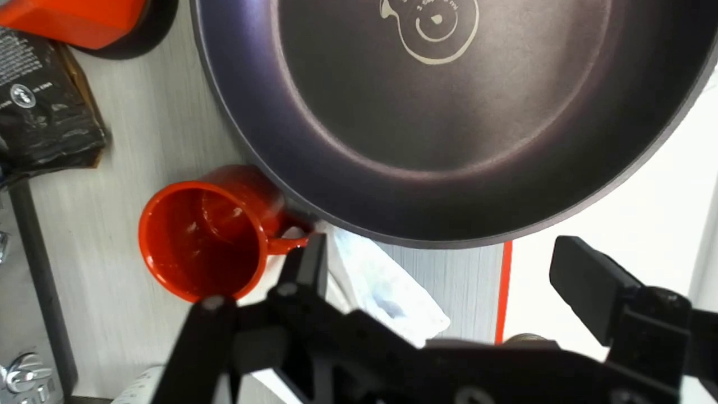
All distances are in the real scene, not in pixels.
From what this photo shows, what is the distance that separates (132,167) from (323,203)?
7.35 inches

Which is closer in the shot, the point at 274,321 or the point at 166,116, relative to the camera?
the point at 274,321

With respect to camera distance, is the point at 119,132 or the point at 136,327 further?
the point at 136,327

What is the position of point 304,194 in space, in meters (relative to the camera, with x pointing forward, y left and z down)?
(0.289, 0.038, -0.006)

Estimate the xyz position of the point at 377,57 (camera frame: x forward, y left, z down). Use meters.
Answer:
(0.303, -0.014, -0.107)

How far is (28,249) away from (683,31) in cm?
52.5

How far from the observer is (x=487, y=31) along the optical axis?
290mm

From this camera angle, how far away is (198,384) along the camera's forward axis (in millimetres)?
84

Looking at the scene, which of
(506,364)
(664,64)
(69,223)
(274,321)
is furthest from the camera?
(69,223)

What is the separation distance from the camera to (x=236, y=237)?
1.189 ft

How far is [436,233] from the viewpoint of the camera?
28.8cm

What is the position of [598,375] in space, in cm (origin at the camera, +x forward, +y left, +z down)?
(7.8, -4.5, 3.3)

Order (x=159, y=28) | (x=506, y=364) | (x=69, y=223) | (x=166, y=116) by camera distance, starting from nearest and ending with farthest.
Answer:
(x=506, y=364), (x=159, y=28), (x=166, y=116), (x=69, y=223)

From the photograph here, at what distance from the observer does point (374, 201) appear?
309mm

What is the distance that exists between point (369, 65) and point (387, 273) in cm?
16.7

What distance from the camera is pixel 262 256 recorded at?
0.27 m

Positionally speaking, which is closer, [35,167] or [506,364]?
[506,364]

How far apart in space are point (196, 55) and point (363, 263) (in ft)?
0.68

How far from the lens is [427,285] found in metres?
0.35

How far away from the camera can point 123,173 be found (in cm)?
36.1

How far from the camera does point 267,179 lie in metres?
0.33

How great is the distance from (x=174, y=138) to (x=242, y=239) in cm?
10.2

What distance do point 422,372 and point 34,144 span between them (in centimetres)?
39.2
